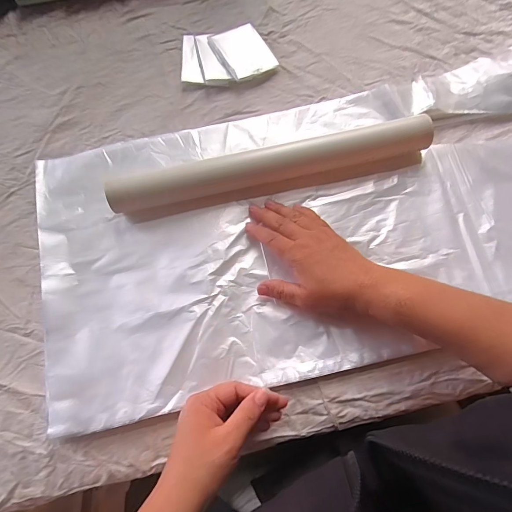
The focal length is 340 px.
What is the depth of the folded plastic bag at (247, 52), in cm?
45.7
